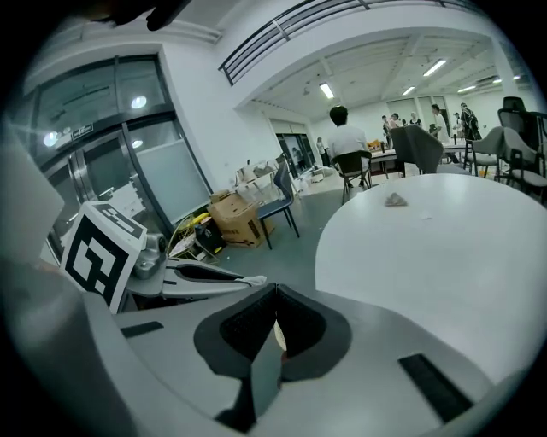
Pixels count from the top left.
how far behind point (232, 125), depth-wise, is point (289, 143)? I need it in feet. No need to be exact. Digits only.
8
